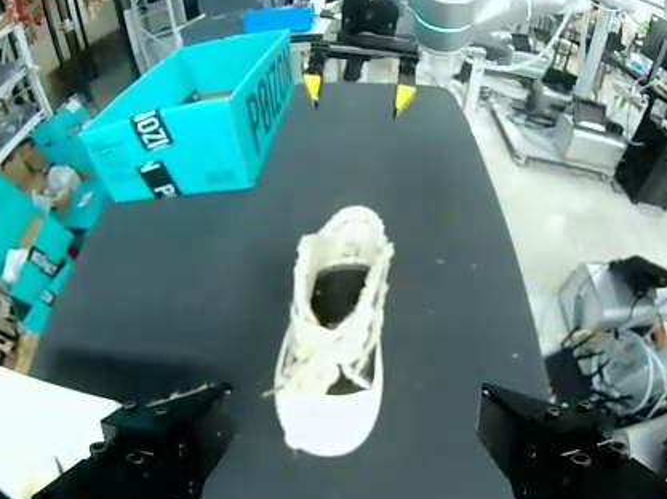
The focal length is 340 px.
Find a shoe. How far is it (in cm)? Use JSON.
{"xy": [330, 371], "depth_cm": 26.0}
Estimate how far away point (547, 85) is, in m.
1.885
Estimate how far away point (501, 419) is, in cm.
8.4
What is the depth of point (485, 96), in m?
2.190
